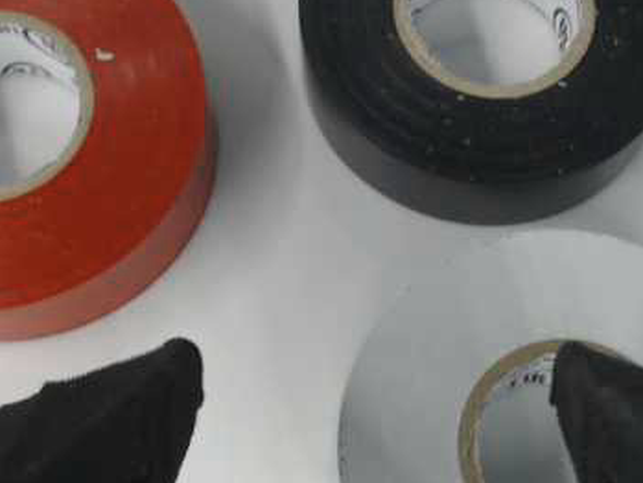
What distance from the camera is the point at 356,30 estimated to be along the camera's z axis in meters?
0.221

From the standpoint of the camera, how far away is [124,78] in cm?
21.5

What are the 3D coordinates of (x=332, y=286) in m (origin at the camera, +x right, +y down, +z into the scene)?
(0.002, 0.008, 0.222)

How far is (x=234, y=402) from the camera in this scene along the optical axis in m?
0.214

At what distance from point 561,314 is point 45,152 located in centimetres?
10.2

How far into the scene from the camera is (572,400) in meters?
0.143

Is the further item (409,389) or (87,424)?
(409,389)

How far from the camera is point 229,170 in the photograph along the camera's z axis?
0.755 feet

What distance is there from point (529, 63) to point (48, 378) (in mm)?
110

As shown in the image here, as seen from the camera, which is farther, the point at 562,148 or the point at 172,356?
the point at 562,148

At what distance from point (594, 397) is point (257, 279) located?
0.100 meters

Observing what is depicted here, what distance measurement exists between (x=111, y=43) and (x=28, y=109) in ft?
0.089

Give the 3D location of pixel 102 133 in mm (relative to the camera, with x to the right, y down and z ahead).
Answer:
(-38, -18, 211)

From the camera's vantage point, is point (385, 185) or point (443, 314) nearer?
point (443, 314)

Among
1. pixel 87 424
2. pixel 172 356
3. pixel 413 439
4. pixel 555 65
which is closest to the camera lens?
pixel 87 424

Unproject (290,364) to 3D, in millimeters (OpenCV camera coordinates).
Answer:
(-6, 22, 217)

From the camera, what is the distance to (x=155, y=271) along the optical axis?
21.8 centimetres

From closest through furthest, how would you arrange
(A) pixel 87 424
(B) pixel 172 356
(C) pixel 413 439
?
(A) pixel 87 424 → (B) pixel 172 356 → (C) pixel 413 439

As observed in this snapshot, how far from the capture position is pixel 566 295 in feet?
0.655

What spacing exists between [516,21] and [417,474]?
0.099 m

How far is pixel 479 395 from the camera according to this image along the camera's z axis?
194 mm

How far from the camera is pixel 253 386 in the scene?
0.707 ft

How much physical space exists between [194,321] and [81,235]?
2.8 cm
